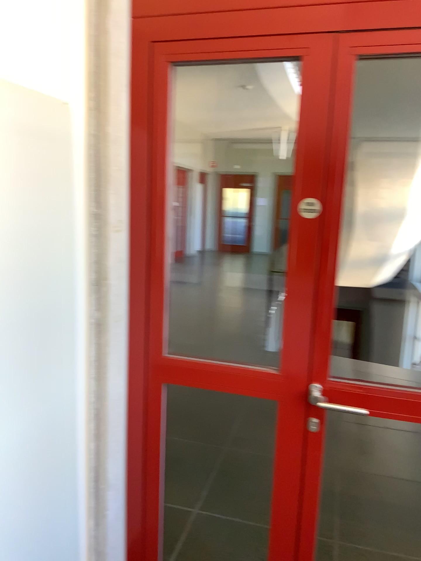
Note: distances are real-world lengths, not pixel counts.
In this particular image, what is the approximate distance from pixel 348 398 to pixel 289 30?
1.10 m

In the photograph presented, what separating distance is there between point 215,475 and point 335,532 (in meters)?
0.75

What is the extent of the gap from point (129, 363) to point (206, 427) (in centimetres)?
193

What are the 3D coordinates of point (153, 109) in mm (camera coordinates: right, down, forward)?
(-178, -521, 1479)

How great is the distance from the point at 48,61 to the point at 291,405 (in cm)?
133

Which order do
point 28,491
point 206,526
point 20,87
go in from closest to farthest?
point 20,87, point 28,491, point 206,526

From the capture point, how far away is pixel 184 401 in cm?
376

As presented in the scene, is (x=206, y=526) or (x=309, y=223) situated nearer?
(x=309, y=223)

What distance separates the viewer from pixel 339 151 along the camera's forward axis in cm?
133

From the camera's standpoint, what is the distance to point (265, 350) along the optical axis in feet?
15.7

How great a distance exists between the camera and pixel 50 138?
1.40 metres

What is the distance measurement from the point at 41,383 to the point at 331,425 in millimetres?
2550

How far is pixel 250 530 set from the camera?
2328 millimetres

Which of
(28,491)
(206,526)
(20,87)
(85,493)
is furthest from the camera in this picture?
(206,526)

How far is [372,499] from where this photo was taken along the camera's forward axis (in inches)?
103

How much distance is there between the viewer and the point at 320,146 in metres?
1.34

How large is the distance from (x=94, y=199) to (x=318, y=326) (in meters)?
0.80

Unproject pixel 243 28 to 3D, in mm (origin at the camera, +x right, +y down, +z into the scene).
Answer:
(98, -714, 1358)

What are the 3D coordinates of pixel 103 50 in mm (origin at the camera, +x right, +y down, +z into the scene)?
(-325, -684, 1427)

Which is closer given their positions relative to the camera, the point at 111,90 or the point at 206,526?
the point at 111,90

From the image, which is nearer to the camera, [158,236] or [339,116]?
[339,116]

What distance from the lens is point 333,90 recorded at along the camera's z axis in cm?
132

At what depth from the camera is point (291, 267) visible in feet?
4.76
